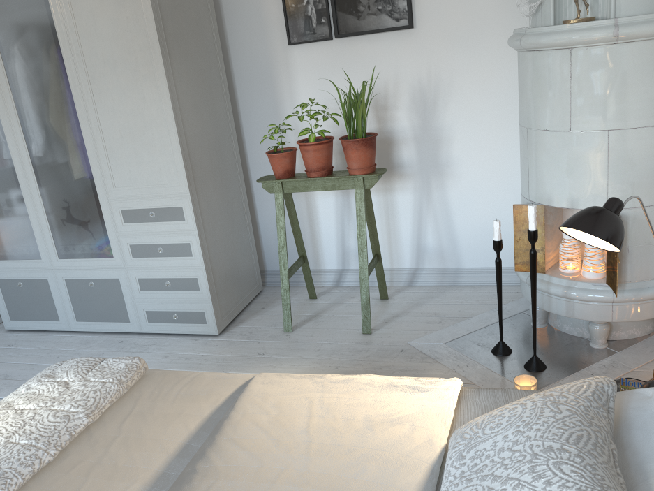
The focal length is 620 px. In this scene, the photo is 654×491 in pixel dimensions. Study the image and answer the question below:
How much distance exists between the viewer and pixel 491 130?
127 inches

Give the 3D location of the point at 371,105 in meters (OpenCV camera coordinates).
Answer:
(0.24, -0.76, 3.38)

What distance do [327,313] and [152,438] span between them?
1933 mm

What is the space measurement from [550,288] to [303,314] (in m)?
1.34

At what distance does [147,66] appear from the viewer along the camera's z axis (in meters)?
2.87

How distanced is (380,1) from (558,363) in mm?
1958

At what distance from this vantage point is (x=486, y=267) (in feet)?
11.4

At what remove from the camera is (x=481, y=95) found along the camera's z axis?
3192mm

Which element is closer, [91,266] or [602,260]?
[602,260]

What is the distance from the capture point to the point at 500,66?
3121 mm

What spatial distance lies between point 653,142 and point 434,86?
1.21 m

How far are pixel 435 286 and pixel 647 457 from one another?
2500 mm

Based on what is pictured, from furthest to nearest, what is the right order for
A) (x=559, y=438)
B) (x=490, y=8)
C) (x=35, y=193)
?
(x=35, y=193)
(x=490, y=8)
(x=559, y=438)

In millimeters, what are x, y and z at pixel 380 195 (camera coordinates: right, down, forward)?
(307, -286, 3532)

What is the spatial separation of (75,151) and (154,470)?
420 cm

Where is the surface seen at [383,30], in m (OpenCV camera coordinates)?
(0.29, -1.10, 3.20)

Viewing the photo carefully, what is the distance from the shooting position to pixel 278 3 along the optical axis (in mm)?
3339

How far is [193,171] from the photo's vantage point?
121 inches

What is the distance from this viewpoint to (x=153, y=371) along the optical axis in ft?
6.11

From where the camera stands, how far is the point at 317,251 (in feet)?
12.4

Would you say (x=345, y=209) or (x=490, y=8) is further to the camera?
(x=345, y=209)

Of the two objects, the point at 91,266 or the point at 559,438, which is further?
the point at 91,266

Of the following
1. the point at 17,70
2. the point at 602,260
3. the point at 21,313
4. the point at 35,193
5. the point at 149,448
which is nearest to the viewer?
the point at 149,448
